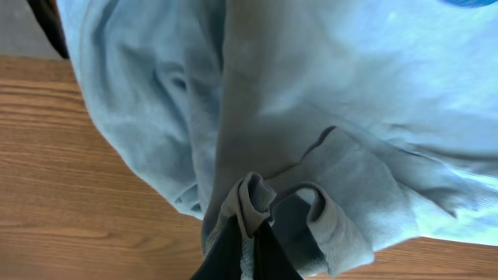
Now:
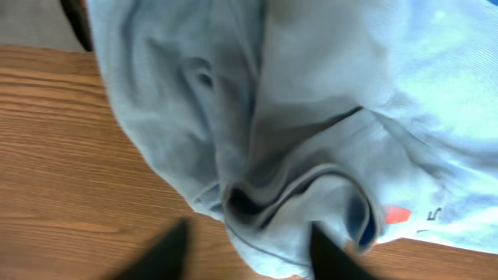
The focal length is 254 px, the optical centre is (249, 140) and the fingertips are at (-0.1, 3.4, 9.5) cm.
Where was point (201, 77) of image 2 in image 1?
[175, 81]
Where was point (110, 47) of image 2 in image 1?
[84, 54]
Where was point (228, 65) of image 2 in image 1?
[199, 69]
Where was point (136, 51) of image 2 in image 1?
[110, 57]
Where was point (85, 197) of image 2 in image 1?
[72, 203]
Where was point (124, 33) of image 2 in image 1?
[96, 40]
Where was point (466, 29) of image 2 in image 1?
[423, 29]
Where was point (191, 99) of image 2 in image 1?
[167, 102]
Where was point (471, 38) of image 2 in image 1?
[429, 38]
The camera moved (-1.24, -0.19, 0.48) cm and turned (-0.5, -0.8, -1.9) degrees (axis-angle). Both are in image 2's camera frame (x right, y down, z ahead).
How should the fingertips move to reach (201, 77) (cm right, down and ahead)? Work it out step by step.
Match in image 1: (175, 81)
Lens distortion: small
With the camera's turn undone = (175, 81) rotated by (0.5, 0.8, 1.9) degrees = (181, 77)
Disparity in x = 181 - 201 = -20 px
Pixels from centre = 181 - 249 = -68 px
Depth = (focal length * move right - pixels from centre * move ahead) / disparity = (254 * (-1.24) - (-68) * 0.48) / (-20) = (-314.96 - (-32.64)) / (-20) = -282.32 / (-20) = 14.1 cm
Right of the camera = (x - centre x) * depth / focal length = (201 - 249) * 14.1 / 254 = -2.7 cm
Down from the camera = (y - centre y) * depth / focal length = (77 - 140) * 14.1 / 254 = -3.5 cm
From the fingertips = (right, down, depth) - fingertips = (-2.7, -3.5, 14.1) - (-0.1, 3.4, 9.5) = (-2.6, -6.9, 4.6) cm
Between the fingers? no
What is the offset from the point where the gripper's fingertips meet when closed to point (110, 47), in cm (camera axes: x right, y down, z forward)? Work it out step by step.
Match in image 1: (84, 54)
Lens distortion: small
With the camera's turn undone = (84, 54) rotated by (0.5, 0.8, 1.9) degrees = (91, 47)
Disparity in x = 91 - 110 = -19 px
Pixels from centre = 91 - 249 = -158 px
Depth = (focal length * move right - pixels from centre * move ahead) / disparity = (254 * (-1.24) - (-158) * 0.48) / (-19) = (-314.96 - (-75.84)) / (-19) = -239.12 / (-19) = 12.6 cm
Right of the camera = (x - centre x) * depth / focal length = (110 - 249) * 12.6 / 254 = -6.9 cm
Down from the camera = (y - centre y) * depth / focal length = (47 - 140) * 12.6 / 254 = -4.6 cm
From the fingertips = (right, down, depth) - fingertips = (-6.9, -4.6, 12.6) - (-0.1, 3.4, 9.5) = (-6.8, -8.0, 3.1) cm
Between the fingers? no
